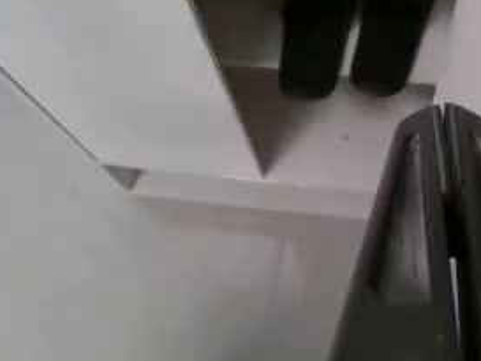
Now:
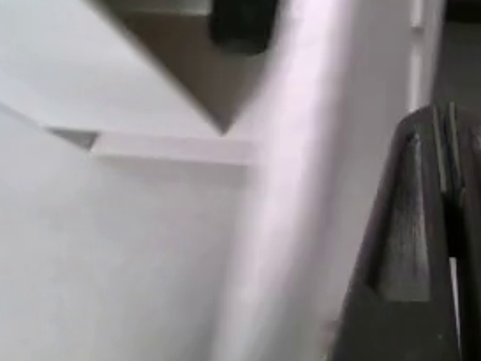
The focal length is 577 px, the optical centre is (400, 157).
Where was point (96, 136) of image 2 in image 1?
[138, 175]
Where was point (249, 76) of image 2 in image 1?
[293, 122]
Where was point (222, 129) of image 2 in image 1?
[264, 168]
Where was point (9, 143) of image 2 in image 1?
[55, 182]
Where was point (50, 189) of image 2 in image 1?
[90, 224]
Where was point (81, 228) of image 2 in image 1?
[117, 261]
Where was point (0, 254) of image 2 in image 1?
[38, 283]
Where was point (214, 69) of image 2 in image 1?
[258, 120]
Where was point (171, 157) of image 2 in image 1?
[204, 200]
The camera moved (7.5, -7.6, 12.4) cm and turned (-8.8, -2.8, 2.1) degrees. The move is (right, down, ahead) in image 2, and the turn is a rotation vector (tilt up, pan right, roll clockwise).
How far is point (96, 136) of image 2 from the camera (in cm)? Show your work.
In image 1: (138, 175)
Lens distortion: small
Corrected for the turn = (138, 175) rotated by (8.8, 2.8, -2.1) degrees = (169, 96)
Disparity in x = 169 − 96 = 73 px
Pixels from centre = 169 − 400 = -231 px
Depth = (focal length × move right − pixels from centre × move ahead) / disparity = (577 × 7.5 − (-231) × 12.4) / 73 = (4327.5 − (-2864.4)) / 73 = 7191.9 / 73 = 98.5 cm
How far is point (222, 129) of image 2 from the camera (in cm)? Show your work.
In image 1: (264, 168)
Lens distortion: small
Corrected for the turn = (264, 168) rotated by (8.8, 2.8, -2.1) degrees = (291, 84)
Disparity in x = 291 − 222 = 69 px
Pixels from centre = 291 − 400 = -109 px
Depth = (focal length × move right − pixels from centre × move ahead) / disparity = (577 × 7.5 − (-109) × 12.4) / 69 = (4327.5 − (-1351.6)) / 69 = 5679.1 / 69 = 82.3 cm
